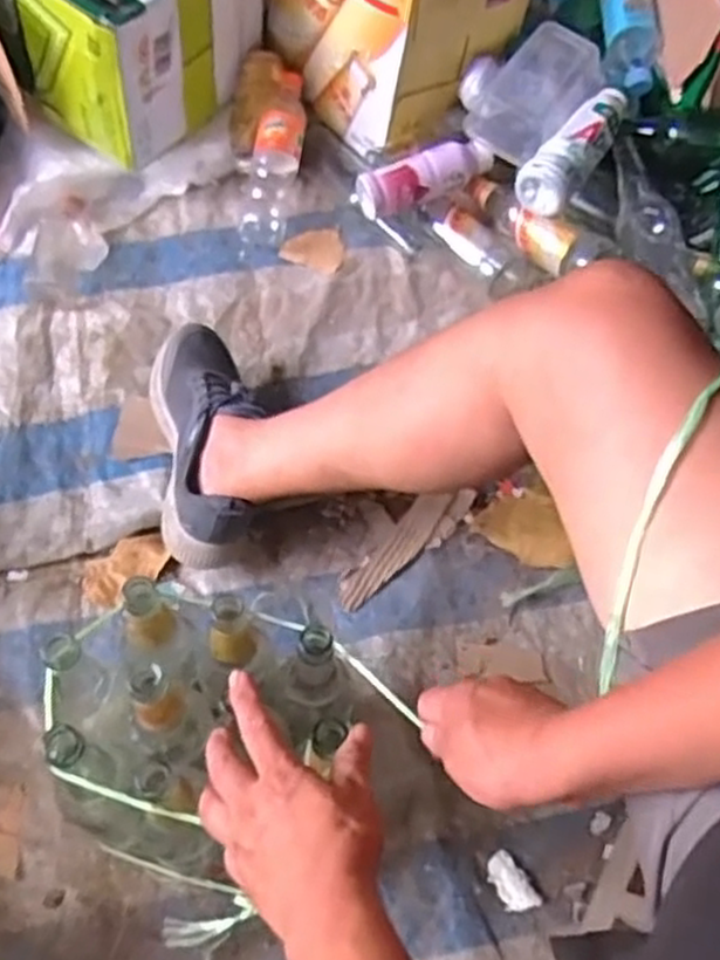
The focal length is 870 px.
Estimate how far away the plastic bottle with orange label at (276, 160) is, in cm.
115.6
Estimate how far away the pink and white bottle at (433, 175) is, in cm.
108.0
